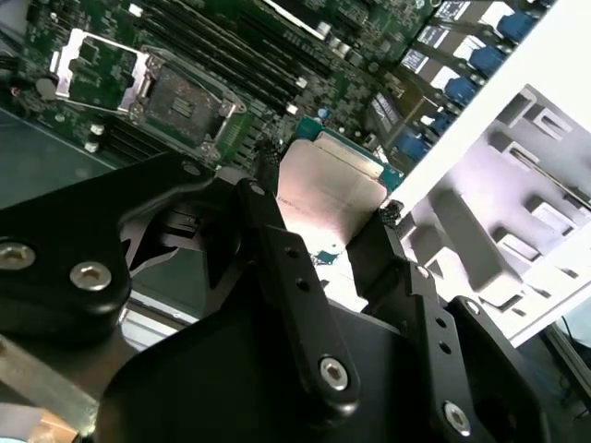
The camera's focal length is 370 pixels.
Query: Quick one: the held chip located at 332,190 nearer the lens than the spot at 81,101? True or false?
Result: True
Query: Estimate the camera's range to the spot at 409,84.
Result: 25.5 centimeters
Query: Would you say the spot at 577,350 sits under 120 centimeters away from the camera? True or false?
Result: False
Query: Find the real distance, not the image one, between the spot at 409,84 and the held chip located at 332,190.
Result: 15.5 centimeters
